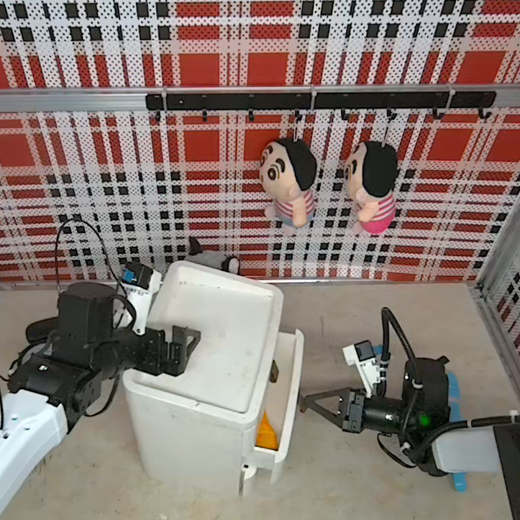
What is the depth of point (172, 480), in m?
0.929
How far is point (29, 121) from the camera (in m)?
0.962
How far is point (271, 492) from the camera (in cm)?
91.4
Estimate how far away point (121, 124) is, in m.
0.974
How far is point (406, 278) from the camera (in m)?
1.271
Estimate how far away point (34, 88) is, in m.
0.915
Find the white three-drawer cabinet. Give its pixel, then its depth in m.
(206, 425), 0.733 m
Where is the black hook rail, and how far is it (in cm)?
(252, 101), 90.5 cm
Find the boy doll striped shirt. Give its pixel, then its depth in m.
(288, 167), 0.929 m
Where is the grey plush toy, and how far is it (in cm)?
(228, 262), 97.4 cm
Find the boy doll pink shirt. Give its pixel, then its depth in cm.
(373, 168), 94.9 cm
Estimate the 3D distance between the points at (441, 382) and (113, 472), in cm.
57.1
